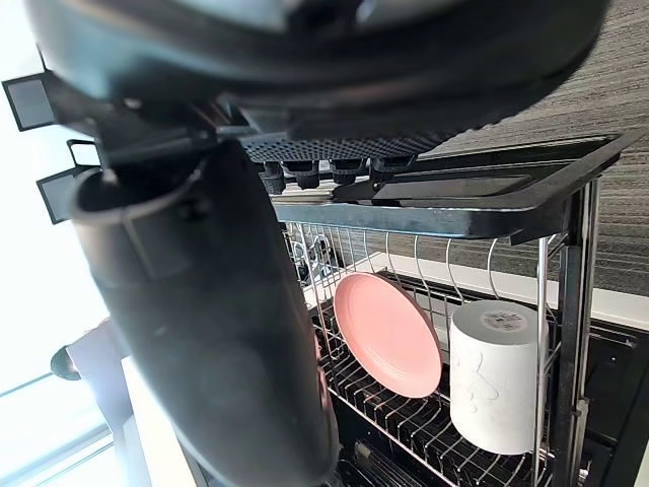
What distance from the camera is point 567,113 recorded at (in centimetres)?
53.6

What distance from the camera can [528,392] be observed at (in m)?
0.240

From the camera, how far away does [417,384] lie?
410 millimetres

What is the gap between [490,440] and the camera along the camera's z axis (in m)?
0.264

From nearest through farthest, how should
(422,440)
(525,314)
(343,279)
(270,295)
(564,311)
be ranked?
(270,295) < (564,311) < (525,314) < (422,440) < (343,279)

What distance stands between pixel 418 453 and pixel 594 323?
0.354 m

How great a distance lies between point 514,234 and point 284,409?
0.301 ft

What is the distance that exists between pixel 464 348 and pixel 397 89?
0.840 ft

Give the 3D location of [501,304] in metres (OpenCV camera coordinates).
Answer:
(0.158, 0.055, 0.281)

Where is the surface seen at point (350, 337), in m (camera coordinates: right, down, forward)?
(0.033, 0.150, 0.500)

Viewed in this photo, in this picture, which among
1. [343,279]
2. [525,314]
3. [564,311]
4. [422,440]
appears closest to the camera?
[564,311]

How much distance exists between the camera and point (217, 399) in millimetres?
58

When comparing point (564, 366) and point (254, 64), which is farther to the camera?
point (564, 366)

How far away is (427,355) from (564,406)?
16.4 cm

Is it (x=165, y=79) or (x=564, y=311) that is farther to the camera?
(x=564, y=311)

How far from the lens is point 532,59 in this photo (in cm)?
4.8

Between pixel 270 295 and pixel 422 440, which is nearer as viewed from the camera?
pixel 270 295

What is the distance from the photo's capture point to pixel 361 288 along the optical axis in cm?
45.0

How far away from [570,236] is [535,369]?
0.364 ft

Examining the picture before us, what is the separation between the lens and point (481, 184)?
13.7cm

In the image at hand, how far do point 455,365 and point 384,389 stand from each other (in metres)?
0.223

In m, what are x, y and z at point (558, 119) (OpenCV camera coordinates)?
(0.411, -0.228, 0.549)

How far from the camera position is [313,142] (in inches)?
2.94
